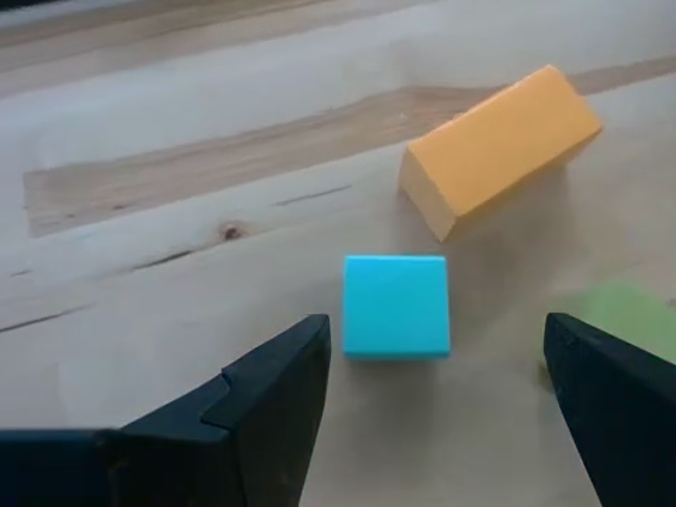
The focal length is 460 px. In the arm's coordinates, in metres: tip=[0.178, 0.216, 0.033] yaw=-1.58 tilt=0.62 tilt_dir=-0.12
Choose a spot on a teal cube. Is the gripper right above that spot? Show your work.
Teal cube: pixel (396, 304)
Where the gripper would land: (434, 344)
Error right in the picture ≈ -0.010 m
Error up in the picture ≈ 0.012 m
Picture right, in the arm's axes = (cos(yaw), sin(yaw)) = (cos(-1.58), sin(-1.58)) = (-0.009, -1.000)
Picture up, in the arm's axes = (-sin(yaw), cos(yaw)) = (1.000, -0.009)
Move = error right × picture right + error up × picture up = -0.010 × (-0.009, -1.000) + 0.012 × (1.000, -0.009) = (0.012, 0.010) m
Goal = tip + move = (0.178, 0.216) + (0.012, 0.010) = (0.190, 0.226) m
Distance to move = √(0.012² + 0.010²) = 0.016 m
Lined up (within 0.02 m)? 0.016 < 0.02, so yes
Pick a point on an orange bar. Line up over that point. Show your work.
Orange bar: pixel (503, 145)
Where the gripper would land: (434, 344)
Error right in the picture ≈ 0.023 m
Error up in the picture ≈ 0.063 m
Picture right, in the arm's axes = (cos(yaw), sin(yaw)) = (cos(-1.58), sin(-1.58)) = (-0.009, -1.000)
Picture up, in the arm's axes = (-sin(yaw), cos(yaw)) = (1.000, -0.009)
Move = error right × picture right + error up × picture up = 0.023 × (-0.009, -1.000) + 0.063 × (1.000, -0.009) = (0.063, -0.024) m
Goal = tip + move = (0.178, 0.216) + (0.063, -0.024) = (0.241, 0.192) m
Distance to move = √(0.063² + (-0.024)²) = 0.067 m
Lined up before moving (within 0.02 m)? 0.067 ≥ 0.02, so no
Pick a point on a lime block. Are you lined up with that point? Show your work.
Lime block: pixel (637, 323)
Where the gripper would land: (434, 344)
Error right in the picture ≈ 0.062 m
Error up in the picture ≈ 0.007 m
Picture right, in the arm's axes = (cos(yaw), sin(yaw)) = (cos(-1.58), sin(-1.58)) = (-0.009, -1.000)
Picture up, in the arm's axes = (-sin(yaw), cos(yaw)) = (1.000, -0.009)
Move = error right × picture right + error up × picture up = 0.062 × (-0.009, -1.000) + 0.007 × (1.000, -0.009) = (0.006, -0.062) m
Goal = tip + move = (0.178, 0.216) + (0.006, -0.062) = (0.184, 0.154) m
Distance to move = √(0.006² + (-0.062)²) = 0.062 m
Lined up (within 0.02 m)? 0.062 ≥ 0.02, so no
